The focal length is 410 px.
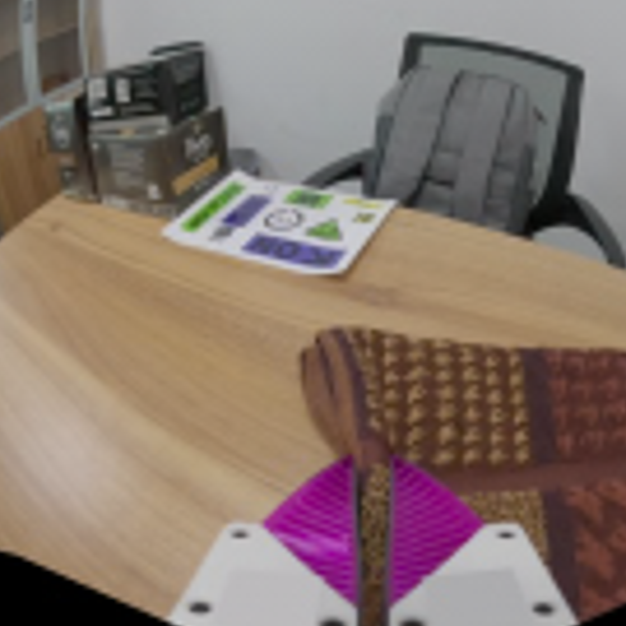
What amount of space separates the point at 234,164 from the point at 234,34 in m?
0.592

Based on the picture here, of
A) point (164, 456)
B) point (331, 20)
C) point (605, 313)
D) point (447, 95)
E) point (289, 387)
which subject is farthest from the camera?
point (331, 20)

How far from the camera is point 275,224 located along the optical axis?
0.379 meters

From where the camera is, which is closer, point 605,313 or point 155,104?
point 605,313

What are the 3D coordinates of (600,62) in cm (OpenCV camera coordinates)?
(88.1, -81.5, 85.7)

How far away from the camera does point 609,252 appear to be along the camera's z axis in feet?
1.835

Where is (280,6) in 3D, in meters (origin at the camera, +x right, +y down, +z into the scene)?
(-0.176, -1.153, 1.215)

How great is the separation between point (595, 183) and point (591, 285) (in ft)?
3.955

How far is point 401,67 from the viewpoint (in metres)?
0.764

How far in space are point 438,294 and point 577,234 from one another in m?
1.380

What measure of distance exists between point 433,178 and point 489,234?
0.379m

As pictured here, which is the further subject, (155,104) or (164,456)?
(155,104)

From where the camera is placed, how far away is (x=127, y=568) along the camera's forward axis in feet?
0.531

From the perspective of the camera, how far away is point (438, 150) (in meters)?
0.674

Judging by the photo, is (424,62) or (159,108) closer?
(159,108)

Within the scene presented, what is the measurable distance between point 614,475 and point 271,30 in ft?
5.520

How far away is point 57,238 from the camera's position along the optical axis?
40.3cm

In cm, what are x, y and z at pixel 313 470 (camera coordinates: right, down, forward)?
(-0.2, 8.3, 20.5)

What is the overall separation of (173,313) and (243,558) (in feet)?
0.777

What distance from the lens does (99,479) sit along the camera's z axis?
200mm

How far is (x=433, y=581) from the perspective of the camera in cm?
7.7

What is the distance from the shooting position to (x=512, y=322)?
0.889 ft

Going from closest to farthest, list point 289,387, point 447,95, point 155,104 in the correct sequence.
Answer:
point 289,387 < point 155,104 < point 447,95
